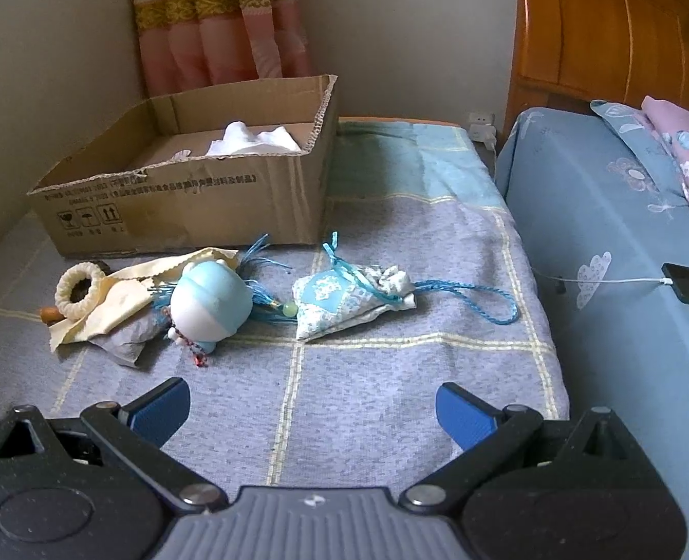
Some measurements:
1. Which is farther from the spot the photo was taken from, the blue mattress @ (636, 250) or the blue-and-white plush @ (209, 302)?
The blue mattress.
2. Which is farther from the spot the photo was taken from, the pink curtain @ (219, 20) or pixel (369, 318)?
The pink curtain @ (219, 20).
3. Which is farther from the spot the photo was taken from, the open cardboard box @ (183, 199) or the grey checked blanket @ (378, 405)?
The open cardboard box.
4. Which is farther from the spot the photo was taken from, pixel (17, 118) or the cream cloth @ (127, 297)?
Pixel (17, 118).
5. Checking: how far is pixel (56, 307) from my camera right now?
24 cm.
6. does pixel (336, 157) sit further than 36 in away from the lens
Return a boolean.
False
